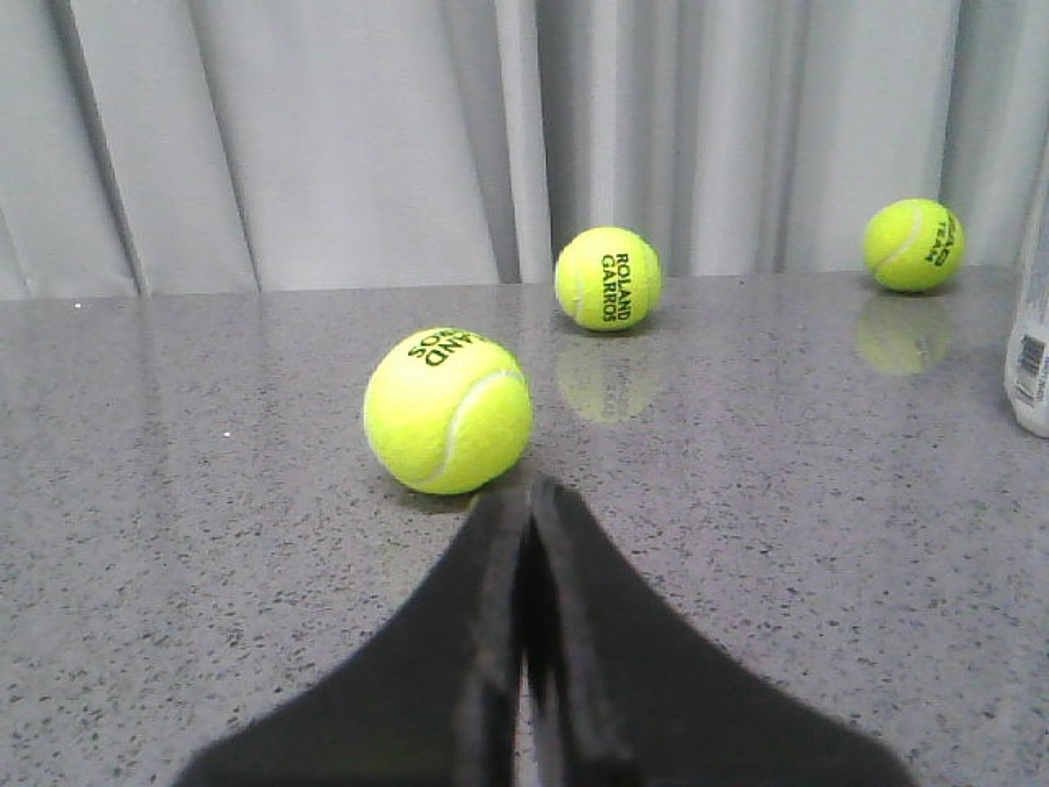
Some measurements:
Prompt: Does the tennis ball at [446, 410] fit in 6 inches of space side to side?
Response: Yes.

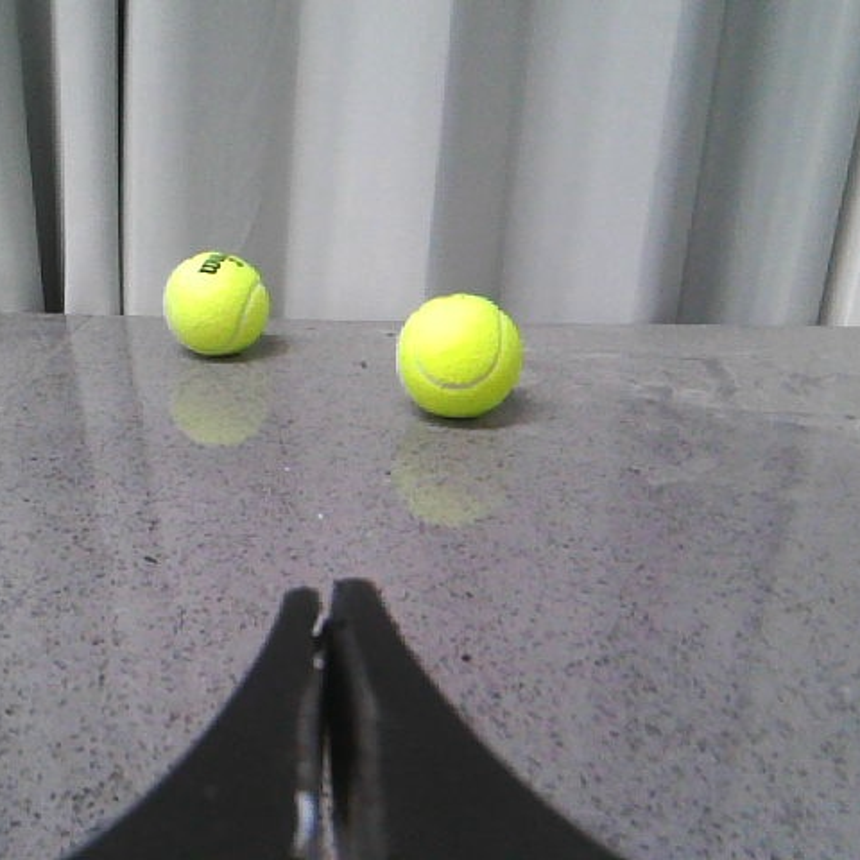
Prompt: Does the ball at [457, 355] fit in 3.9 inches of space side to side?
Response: Yes.

